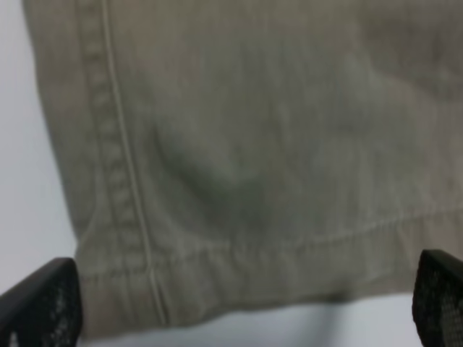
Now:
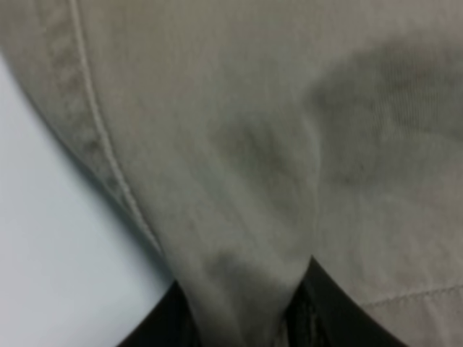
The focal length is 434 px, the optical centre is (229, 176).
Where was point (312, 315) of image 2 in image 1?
on the gripper
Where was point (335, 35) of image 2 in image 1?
out of view
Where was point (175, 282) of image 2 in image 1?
on the gripper
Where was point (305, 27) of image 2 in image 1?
out of view
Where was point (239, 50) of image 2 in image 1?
out of view
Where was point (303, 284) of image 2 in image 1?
on the gripper
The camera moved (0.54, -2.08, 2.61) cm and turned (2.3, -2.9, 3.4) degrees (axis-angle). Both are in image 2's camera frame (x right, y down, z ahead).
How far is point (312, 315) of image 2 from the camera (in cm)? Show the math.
In image 1: it moves with the camera, so can't triangulate
Depth by eye ≈ 9.0 cm
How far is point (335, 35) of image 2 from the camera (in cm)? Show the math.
In image 1: out of view, so can't triangulate
Depth by eye ≈ 13.1 cm
